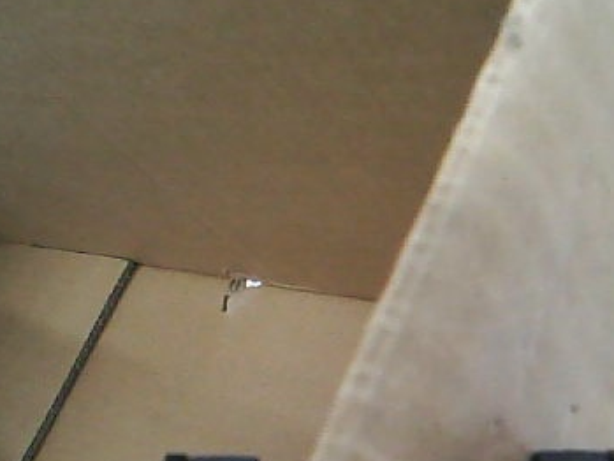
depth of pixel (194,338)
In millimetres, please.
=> 388 millimeters
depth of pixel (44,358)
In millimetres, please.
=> 413 millimeters
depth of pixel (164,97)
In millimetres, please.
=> 275 millimeters
